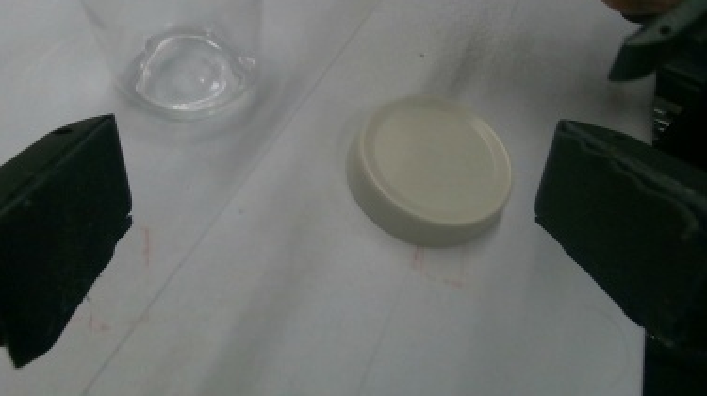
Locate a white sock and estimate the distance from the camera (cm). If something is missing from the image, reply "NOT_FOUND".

NOT_FOUND

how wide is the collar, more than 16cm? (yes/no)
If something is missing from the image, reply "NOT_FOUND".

NOT_FOUND

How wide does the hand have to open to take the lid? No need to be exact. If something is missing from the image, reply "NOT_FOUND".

roughly 8cm

